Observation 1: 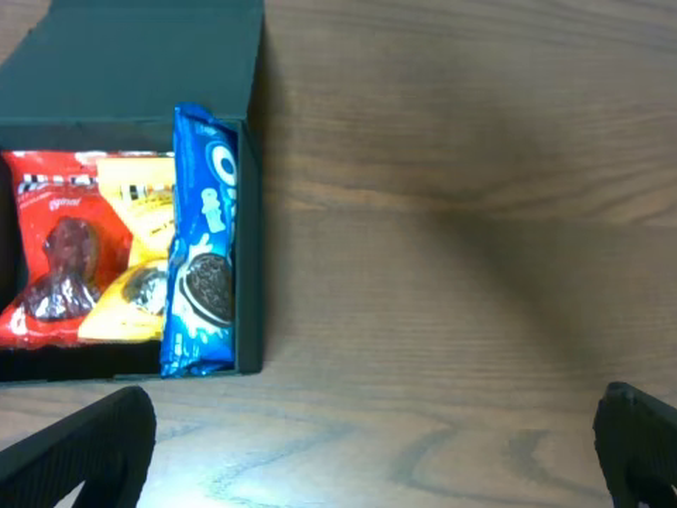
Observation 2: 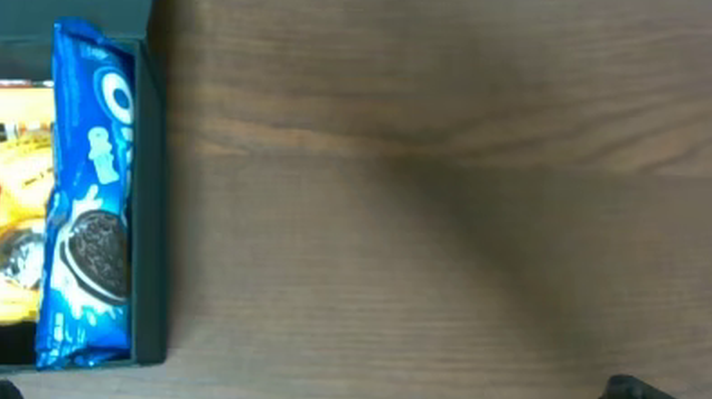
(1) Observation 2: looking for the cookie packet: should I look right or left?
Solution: left
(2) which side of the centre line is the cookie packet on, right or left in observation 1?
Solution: left
